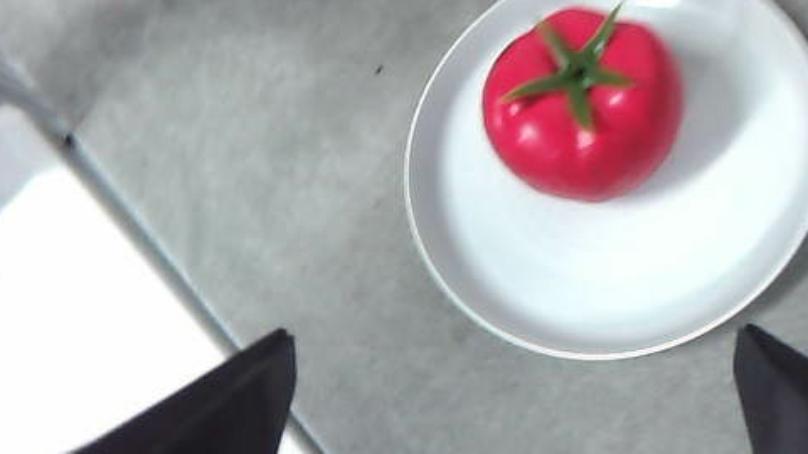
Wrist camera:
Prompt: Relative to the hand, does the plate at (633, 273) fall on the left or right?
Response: It's right for the plate at (633, 273).

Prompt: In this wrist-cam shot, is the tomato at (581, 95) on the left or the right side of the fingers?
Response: I'm going with right.

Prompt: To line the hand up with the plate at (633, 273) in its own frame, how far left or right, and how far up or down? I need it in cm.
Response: The gripper should go 5cm right and 8cm down.

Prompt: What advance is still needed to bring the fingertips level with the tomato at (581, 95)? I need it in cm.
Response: 17cm along the approach axis.

